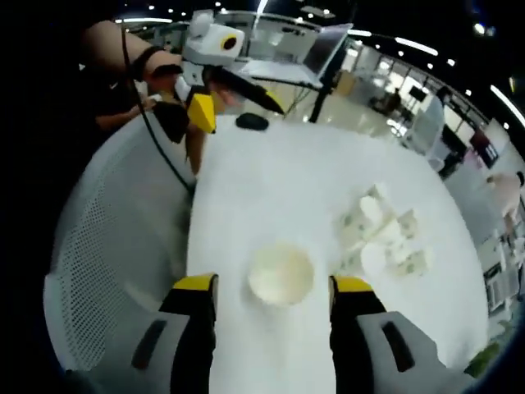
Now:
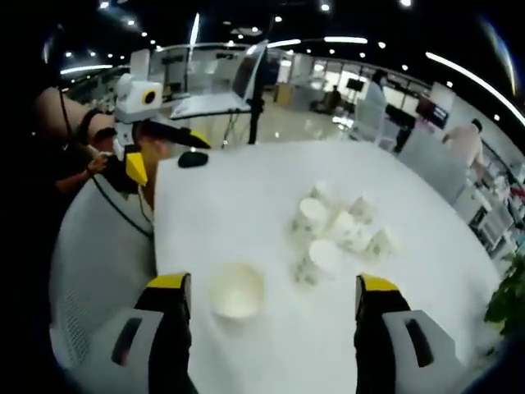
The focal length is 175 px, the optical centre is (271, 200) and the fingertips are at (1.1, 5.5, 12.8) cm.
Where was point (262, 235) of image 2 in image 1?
[311, 220]
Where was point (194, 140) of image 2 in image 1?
[267, 101]
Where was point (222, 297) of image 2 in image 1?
[265, 279]
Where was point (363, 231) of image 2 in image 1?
[405, 245]
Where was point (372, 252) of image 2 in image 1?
[404, 269]
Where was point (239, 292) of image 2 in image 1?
[283, 277]
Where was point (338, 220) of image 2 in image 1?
[387, 227]
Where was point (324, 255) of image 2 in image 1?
[371, 259]
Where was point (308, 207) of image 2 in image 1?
[368, 205]
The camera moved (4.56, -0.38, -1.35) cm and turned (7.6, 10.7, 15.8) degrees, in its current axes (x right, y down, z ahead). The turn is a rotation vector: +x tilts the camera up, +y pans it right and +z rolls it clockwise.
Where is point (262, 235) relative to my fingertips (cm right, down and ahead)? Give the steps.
Same point in image 1: (311, 220)
Lens distortion: small
Without the rotation = (311, 220) rotated by (-7.6, -10.7, -15.8) degrees = (286, 236)
Parallax in x = 286 − 262 = 24 px
Pixels from centre = 286 − 271 = 15 px
Depth = (focal length × move right − pixels from centre × move ahead) ÷ parallax = (175 × 4.56 − 15 × (-1.35)) ÷ 24 = (798 − (-20.25)) ÷ 24 = 818.25 ÷ 24 = 34.1 cm
Right of the camera ≈ -1.9 cm
Down from the camera ≈ 6.9 cm
Offset = (right, down, depth) − fingertips = (-1.9, 6.9, 34.1) − (1.1, 5.5, 12.8) = (-3.0, 1.4, 21.3) cm
Between the fingers? no
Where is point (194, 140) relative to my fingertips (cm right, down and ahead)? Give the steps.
Same point in image 1: (267, 101)
Lens distortion: too large to triangulate
Depth by eye ≈ 27.4 cm
Right of the camera ≈ -13.7 cm
Down from the camera ≈ -10.5 cm
Offset = (right, down, depth) − fingertips = (-13.7, -10.5, 27.4) − (1.1, 5.5, 12.8) = (-14.8, -16.0, 14.6) cm
Between the fingers? no
